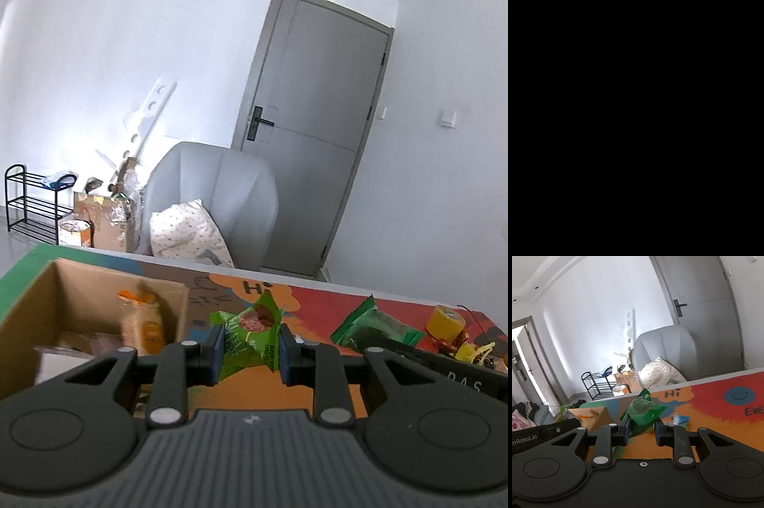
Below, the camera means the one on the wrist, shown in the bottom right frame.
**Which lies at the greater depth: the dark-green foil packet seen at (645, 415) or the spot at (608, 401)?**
The spot at (608, 401).

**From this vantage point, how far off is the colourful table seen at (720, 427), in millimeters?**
Around 271 millimeters.

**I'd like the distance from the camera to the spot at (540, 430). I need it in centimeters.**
It's roughly 10 centimeters from the lens.

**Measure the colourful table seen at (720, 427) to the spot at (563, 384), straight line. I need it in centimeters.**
Roughly 302 centimeters in a straight line.

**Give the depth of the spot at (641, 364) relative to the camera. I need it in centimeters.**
Close to 105 centimeters.

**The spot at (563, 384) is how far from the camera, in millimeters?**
Somewhere near 2738 millimeters.

